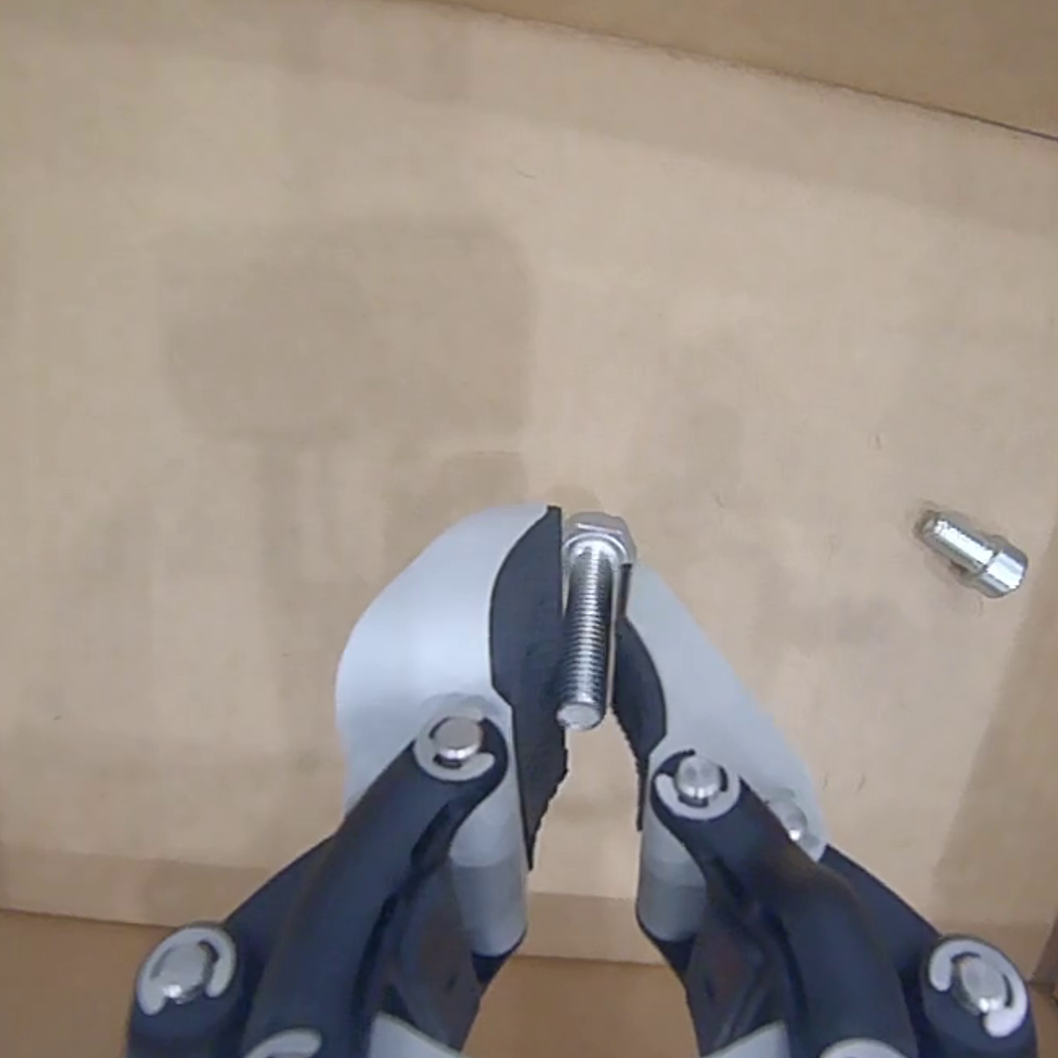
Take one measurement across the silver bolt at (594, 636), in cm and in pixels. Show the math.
Physical size ≈ 3.6 cm
Edges: (591, 728), (600, 512)
Size in pixels = √((600 − 591)² + (728 − 512)²) = 216 px
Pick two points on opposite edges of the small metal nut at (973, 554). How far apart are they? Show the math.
Physical size ≈ 2.6 cm
Edges: (917, 521), (1021, 583)
Size in pixels = √((1021 − 917)² + (583 − 521)²) = 121 px
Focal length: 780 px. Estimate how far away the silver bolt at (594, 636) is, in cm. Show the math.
Depth = focal length × physical size / size in pixels = 780 × 3.6 / 216 = 13.0 cm
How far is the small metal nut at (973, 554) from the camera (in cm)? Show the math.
Depth = focal length × physical size / size in pixels = 780 × 2.6 / 121 = 16.8 cm
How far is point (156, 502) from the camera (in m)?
0.16
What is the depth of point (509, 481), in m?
0.16
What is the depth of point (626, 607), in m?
0.12
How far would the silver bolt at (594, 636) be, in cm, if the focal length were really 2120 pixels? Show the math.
Depth = focal length × physical size / size in pixels = 2120 × 3.6 / 216 = 35.3 cm
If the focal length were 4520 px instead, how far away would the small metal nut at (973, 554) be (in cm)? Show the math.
Depth = focal length × physical size / size in pixels = 4520 × 2.6 / 121 = 97.1 cm
